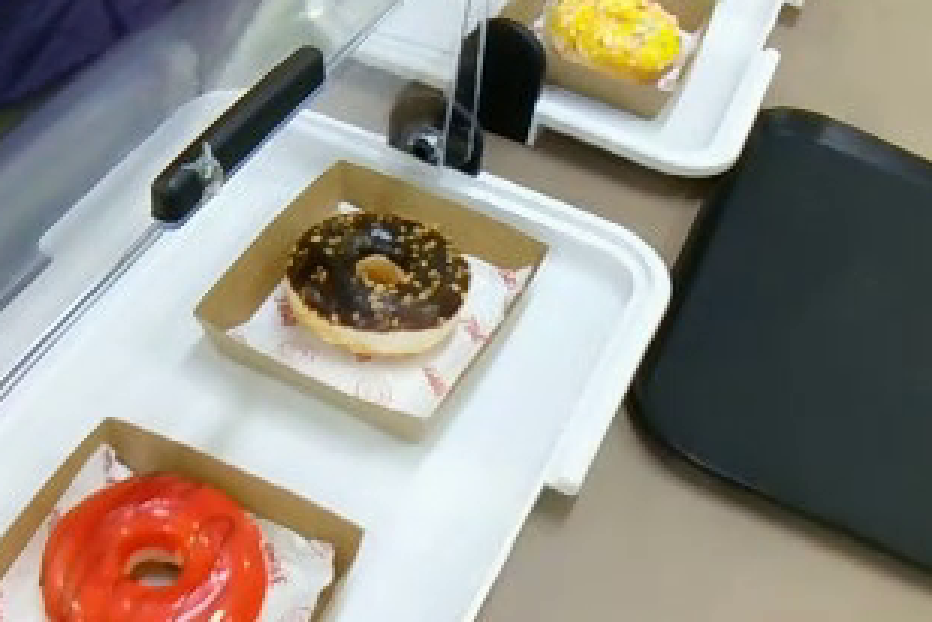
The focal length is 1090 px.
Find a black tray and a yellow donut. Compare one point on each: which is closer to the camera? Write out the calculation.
Black tray: pixel (864, 360), depth ≈ 59.5 cm
Yellow donut: pixel (610, 28), depth ≈ 72.3 cm
Compare the depths: 59.5 < 72.3
Closer to the camera: black tray
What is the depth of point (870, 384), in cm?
58.2
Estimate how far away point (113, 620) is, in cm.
40.8
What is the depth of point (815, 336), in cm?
60.2
